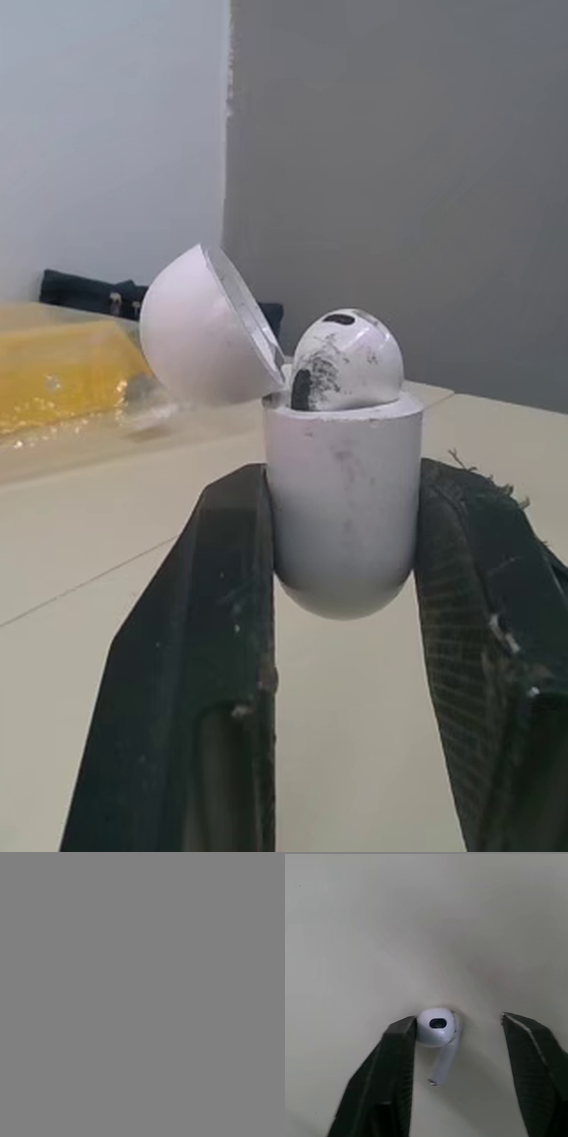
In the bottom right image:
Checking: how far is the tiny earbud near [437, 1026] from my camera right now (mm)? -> approximately 100 millimeters
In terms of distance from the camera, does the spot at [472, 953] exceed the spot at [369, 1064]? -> yes
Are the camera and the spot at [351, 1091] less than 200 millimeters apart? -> yes
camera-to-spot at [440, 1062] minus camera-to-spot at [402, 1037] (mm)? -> approximately 29 millimeters
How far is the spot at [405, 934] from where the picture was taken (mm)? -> approximately 104 millimeters
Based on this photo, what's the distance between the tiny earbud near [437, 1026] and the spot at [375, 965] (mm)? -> approximately 36 millimeters
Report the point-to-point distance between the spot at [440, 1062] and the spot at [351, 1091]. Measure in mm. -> approximately 49 millimeters
